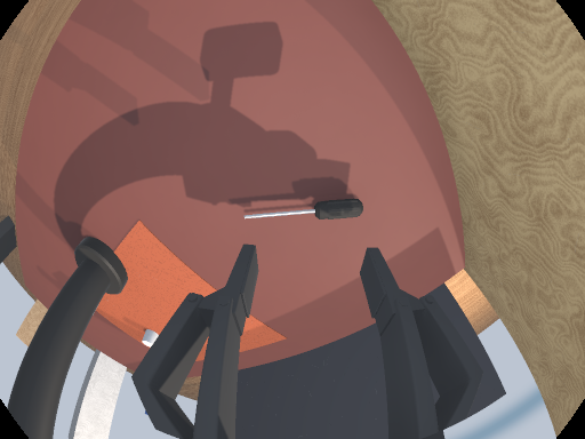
Comparing how far the surface at (376, 381) and the screwdriver @ (325, 209) are from the camera, the farther is the surface at (376, 381).
The z-distance from the camera to the surface at (470, 73) is 7.6 cm.
The depth of the cap @ (150, 337) exceeds that of the surface at (400, 125) by 13.1 cm.
The camera sees the surface at (376, 206) at a depth of 19.1 cm.
The distance from the camera to the surface at (222, 174) comes out to 16.7 cm.
